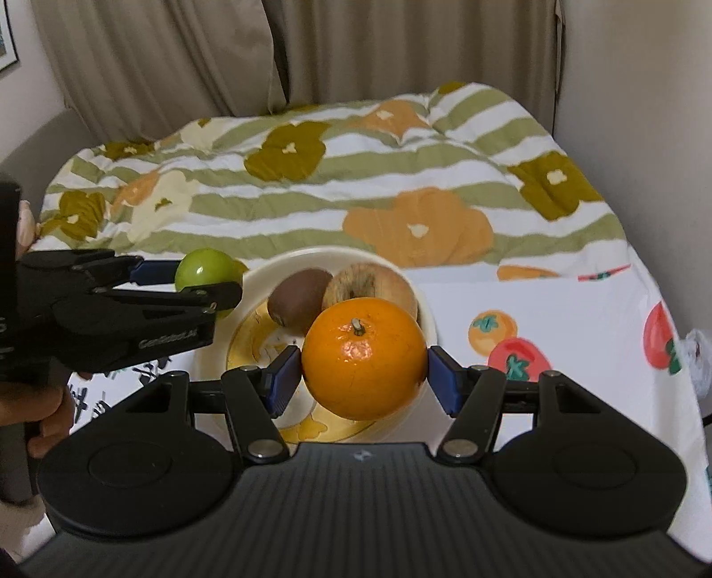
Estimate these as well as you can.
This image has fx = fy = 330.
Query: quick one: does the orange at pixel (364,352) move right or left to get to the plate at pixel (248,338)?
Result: left
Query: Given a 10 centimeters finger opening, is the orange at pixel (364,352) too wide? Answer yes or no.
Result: no
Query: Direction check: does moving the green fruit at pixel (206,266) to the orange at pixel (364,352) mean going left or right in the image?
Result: right
